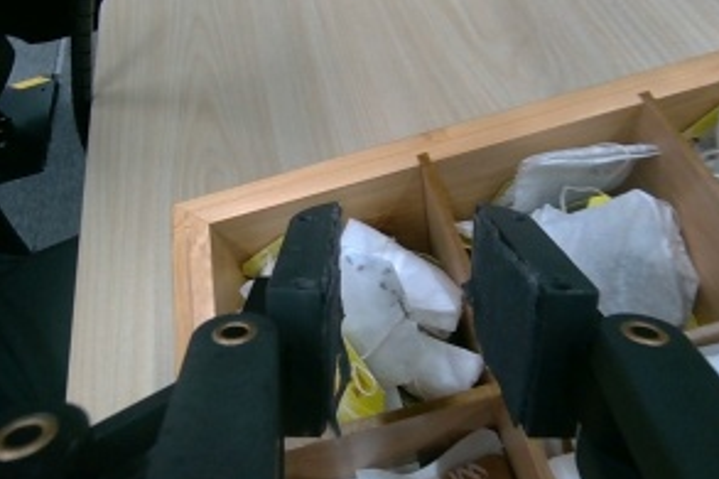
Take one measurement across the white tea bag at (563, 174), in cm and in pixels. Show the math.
Actual size ≈ 4.6 cm
Edges: (504, 192), (657, 147)
Apparent size = √((657 - 504)² + (192 - 147)²) = 159 px
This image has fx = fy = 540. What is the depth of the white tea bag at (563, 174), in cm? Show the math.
Depth = focal length · actual size / apparent size = 540 · 4.6 / 159 = 15.6 cm
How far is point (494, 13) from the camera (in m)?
0.303
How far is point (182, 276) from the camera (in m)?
0.153
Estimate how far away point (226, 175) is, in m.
0.270
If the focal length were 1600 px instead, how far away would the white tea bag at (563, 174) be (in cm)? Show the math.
Depth = focal length · actual size / apparent size = 1600 · 4.6 / 159 = 46.3 cm
